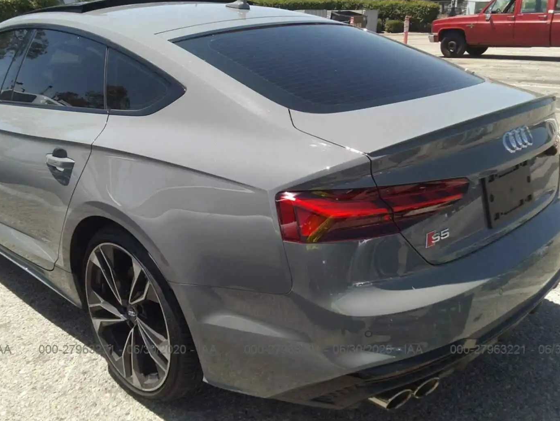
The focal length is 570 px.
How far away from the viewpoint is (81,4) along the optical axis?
3038 millimetres

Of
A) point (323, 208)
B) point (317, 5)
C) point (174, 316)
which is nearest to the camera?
point (323, 208)

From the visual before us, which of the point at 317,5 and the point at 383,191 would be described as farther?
the point at 317,5

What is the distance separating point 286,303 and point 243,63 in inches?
39.7

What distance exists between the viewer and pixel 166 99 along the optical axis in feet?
7.31

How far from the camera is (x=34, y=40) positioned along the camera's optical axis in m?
3.01

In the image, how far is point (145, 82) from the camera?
2.33 m

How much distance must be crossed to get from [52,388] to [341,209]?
1.70 metres

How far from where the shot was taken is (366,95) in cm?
220

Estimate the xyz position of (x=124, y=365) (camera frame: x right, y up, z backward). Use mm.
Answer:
(-688, -685, -2500)

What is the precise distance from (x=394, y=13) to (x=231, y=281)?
39.9m

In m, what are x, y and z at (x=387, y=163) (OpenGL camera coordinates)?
(0.33, 0.14, -1.78)

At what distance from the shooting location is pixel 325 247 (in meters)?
1.73

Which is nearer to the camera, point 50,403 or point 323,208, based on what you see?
point 323,208

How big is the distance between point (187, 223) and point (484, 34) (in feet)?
55.6

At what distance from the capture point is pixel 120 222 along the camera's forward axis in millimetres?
2202

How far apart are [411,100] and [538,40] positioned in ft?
51.9

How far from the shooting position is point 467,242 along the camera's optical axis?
197 cm

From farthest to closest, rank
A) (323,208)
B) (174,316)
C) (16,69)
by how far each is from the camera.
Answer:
(16,69) → (174,316) → (323,208)

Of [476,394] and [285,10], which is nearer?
[476,394]

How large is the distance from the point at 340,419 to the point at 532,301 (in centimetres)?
89

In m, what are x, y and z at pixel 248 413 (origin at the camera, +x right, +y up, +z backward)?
(-0.13, -0.86, -2.46)

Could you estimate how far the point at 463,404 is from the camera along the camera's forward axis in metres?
2.48
